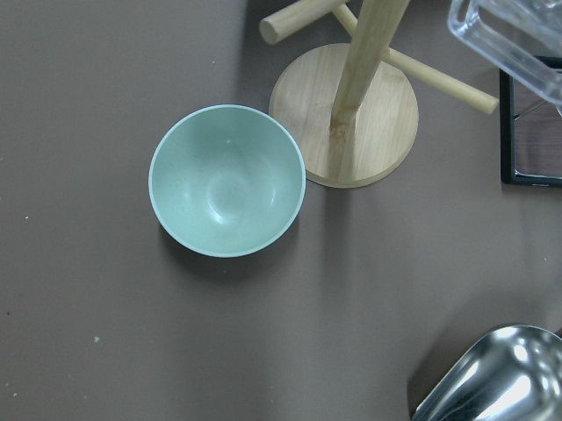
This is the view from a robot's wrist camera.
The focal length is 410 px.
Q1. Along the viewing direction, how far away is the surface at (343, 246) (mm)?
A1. 392 mm.

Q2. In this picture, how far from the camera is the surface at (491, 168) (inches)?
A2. Roughly 15.9 in.

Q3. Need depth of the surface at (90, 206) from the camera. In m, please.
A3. Maybe 0.399 m.

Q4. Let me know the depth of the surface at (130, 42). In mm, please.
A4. About 426 mm.

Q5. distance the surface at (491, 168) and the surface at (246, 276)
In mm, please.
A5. It's about 264 mm.

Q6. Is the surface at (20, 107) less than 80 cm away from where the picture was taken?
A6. Yes.

